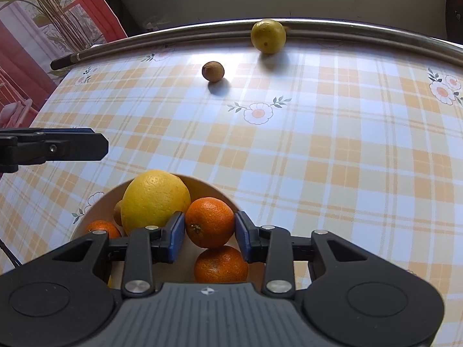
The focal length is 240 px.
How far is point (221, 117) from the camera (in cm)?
26.1
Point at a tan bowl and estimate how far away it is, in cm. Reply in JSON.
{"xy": [96, 206], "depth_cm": 21.9}
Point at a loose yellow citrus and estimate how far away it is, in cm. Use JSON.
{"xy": [268, 35], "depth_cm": 26.5}
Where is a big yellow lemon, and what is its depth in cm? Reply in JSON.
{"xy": [156, 199], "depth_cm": 16.4}
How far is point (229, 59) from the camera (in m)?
0.311
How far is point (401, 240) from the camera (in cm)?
13.5
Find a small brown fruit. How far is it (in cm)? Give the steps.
Pixel: (213, 71)
Edge pixels: (204, 64), (222, 78)
Size in the image = √((222 − 204)² + (78 − 64)²) = 23 px
Actual size ≈ 2.7 cm
Distance from the camera = focal length × actual size / size in the image = 240 × 2.7 / 23 = 28.2 cm
